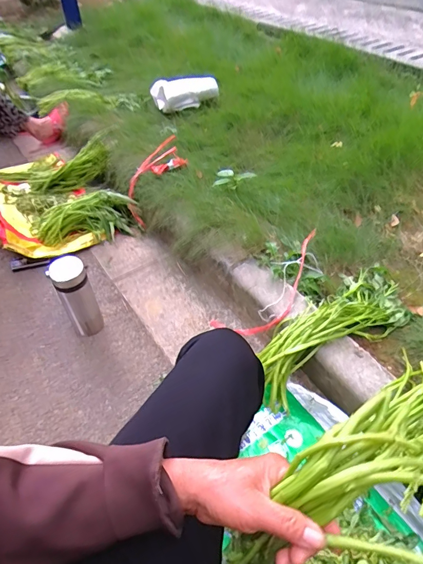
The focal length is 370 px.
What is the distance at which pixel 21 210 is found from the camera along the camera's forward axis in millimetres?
1408

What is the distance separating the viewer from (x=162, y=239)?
1277 millimetres

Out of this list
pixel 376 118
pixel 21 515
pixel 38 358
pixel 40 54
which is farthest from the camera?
pixel 40 54

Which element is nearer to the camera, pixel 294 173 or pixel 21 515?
pixel 21 515

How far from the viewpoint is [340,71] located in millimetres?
1974

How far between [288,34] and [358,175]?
1555 millimetres

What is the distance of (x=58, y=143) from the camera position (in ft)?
5.666

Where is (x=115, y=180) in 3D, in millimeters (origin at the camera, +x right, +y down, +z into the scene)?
(-363, -385, 1401)

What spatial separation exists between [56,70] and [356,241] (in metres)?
2.057

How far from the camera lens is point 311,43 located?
2.150 m

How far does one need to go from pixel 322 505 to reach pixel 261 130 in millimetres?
1526

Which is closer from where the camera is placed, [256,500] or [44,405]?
[256,500]

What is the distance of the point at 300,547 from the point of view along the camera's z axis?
0.958ft

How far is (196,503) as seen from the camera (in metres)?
0.321

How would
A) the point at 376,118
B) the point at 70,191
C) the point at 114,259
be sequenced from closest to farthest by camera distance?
the point at 114,259 → the point at 70,191 → the point at 376,118

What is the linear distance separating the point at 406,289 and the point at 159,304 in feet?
2.434

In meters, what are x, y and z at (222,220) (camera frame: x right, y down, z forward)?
(0.032, -0.189, 1.134)

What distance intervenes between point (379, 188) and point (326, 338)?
0.786m

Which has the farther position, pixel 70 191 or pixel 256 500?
pixel 70 191

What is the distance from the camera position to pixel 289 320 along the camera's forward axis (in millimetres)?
914

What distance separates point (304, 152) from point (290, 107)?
35.7cm

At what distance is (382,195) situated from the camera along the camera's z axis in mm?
1357

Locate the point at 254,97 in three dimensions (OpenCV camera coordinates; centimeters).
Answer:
(20.3, -86.0, 173.4)
